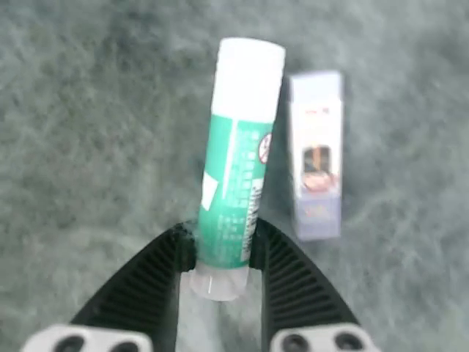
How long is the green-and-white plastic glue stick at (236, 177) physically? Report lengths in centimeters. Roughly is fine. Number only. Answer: 9
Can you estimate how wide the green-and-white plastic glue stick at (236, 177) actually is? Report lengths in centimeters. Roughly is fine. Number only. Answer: 2
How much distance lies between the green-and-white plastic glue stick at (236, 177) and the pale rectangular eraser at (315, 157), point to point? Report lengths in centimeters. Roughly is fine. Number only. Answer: 3
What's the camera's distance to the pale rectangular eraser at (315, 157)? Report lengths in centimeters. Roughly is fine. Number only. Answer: 11
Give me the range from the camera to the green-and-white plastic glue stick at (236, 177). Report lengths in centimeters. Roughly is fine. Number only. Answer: 10
